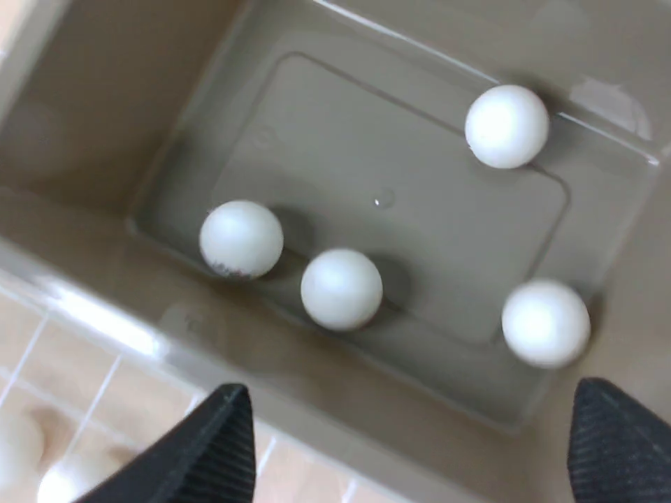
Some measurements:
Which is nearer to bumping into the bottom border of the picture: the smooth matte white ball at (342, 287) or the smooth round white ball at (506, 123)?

The smooth matte white ball

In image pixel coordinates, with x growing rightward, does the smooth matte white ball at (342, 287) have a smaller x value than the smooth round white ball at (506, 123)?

Yes

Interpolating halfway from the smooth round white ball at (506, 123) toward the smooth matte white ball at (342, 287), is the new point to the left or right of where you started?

Left

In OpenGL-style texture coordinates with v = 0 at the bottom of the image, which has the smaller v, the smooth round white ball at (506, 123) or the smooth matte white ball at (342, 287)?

The smooth matte white ball

